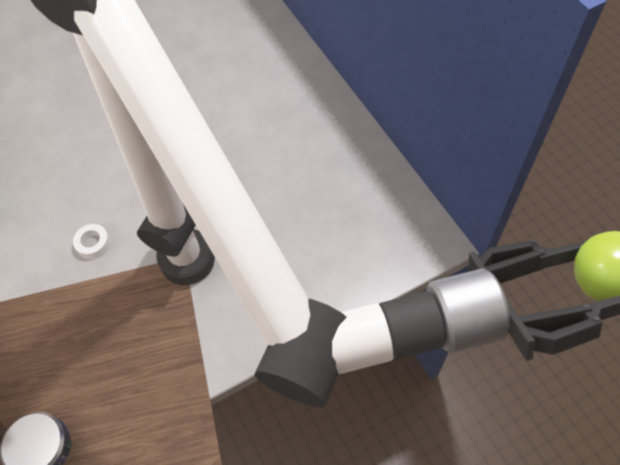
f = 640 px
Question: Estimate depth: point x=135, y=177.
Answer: 74.8 cm.

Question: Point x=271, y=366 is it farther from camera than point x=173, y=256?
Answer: No.

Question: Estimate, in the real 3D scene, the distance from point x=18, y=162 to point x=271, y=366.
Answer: 80.4 cm.

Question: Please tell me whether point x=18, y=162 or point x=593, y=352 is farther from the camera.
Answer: Point x=593, y=352.

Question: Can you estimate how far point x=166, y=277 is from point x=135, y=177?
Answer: 27.3 cm.

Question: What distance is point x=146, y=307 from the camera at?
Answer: 96.7 cm.

